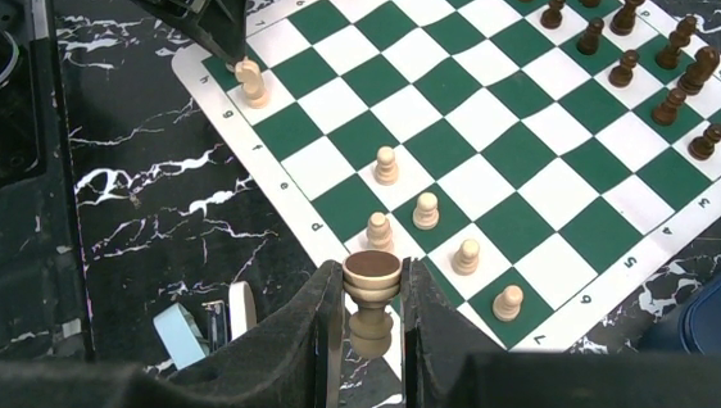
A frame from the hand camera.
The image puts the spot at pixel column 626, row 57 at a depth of 37 cm.
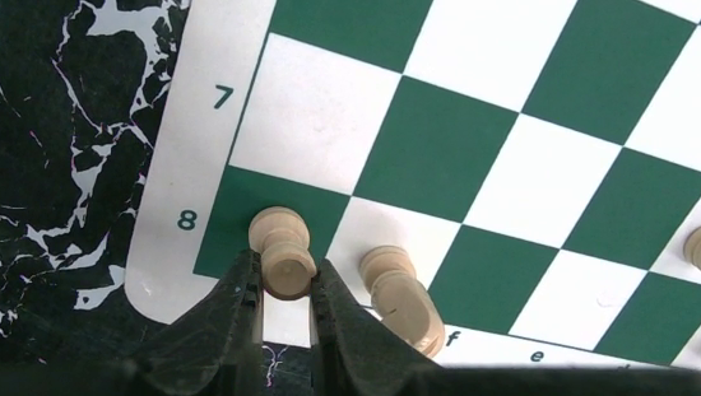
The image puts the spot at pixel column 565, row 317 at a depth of 20 cm.
